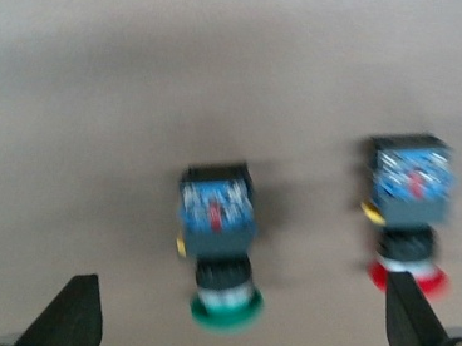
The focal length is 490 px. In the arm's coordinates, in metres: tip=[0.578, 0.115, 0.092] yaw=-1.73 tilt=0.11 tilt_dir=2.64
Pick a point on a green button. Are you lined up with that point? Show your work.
Green button: pixel (220, 242)
Going straight down, the gripper lands at: (257, 194)
Offset right in the image ~ -0.017 m
Offset up in the image ~ -0.018 m
Image right, in the arm's axes = (cos(yaw), sin(yaw)) = (cos(-1.73), sin(-1.73)) = (-0.159, -0.987)
Image up, in the arm's axes = (-sin(yaw), cos(yaw)) = (0.987, -0.159)
Move = offset right * image right + offset up * image up = -0.017 * (-0.159, -0.987) + (-0.018) * (0.987, -0.159) = (-0.015, 0.020) m
Goal = tip + move = (0.578, 0.115) + (-0.015, 0.020) = (0.563, 0.135) m
Distance to move = sqrt((-0.015)**2 + 0.020**2) = 0.025 m
Lined up (within 0.02 m)? 0.025 >= 0.02, so no
